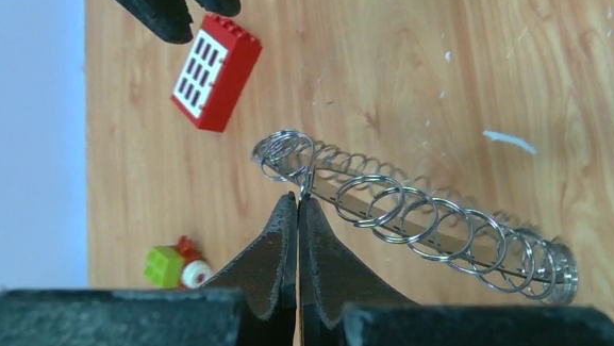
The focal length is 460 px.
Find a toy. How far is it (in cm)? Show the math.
Position in the image: (225, 50)
Endpoints: (192, 121), (237, 24)
Size in the image = √((237 − 192)² + (121 − 24)²) = 107 px
True size ≈ 10.2 cm
Distance from the camera = focal length × true size / size in the image = 460 × 10.2 / 107 = 43.9 cm
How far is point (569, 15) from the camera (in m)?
0.262
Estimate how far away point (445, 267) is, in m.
0.299
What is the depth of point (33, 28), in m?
0.700
